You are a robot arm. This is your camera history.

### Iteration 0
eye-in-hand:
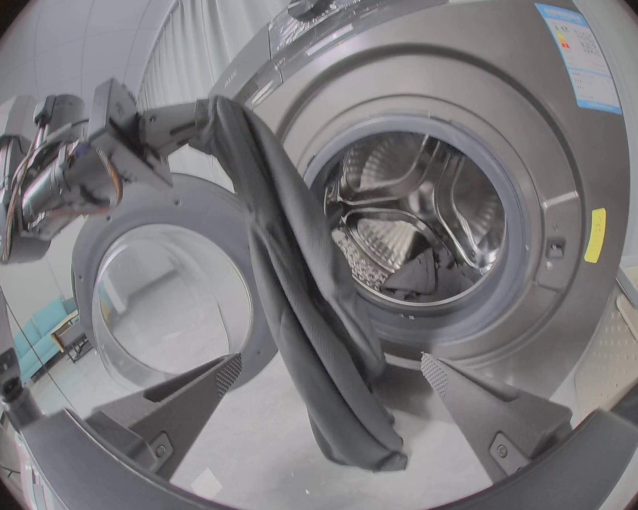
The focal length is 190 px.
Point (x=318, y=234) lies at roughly 5.1 inches from the camera.
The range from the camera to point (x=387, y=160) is 18.3 inches.
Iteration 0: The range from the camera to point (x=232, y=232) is 12.0 inches.
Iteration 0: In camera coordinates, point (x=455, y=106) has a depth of 5.2 inches.

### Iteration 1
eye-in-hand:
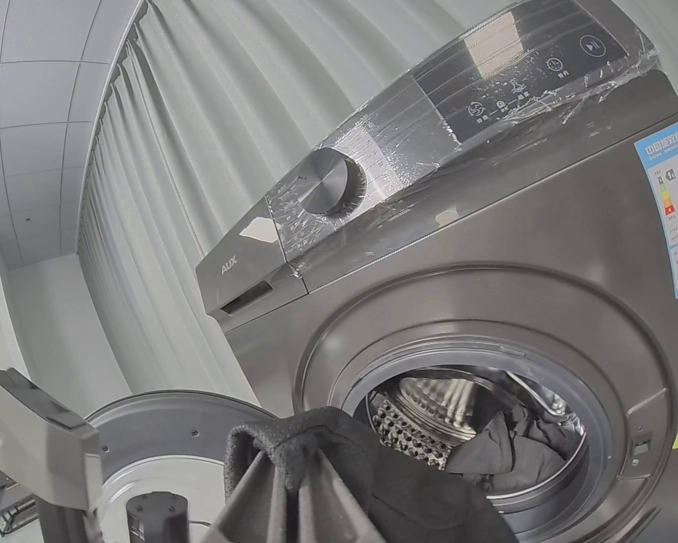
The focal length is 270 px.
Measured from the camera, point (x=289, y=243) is 10.9 inches away.
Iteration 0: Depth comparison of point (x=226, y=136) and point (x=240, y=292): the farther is point (x=240, y=292).
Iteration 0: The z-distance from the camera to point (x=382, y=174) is 19.1 inches.
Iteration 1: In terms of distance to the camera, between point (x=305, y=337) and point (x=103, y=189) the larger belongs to point (x=103, y=189).
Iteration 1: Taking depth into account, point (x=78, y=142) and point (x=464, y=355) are 129.2 inches apart.
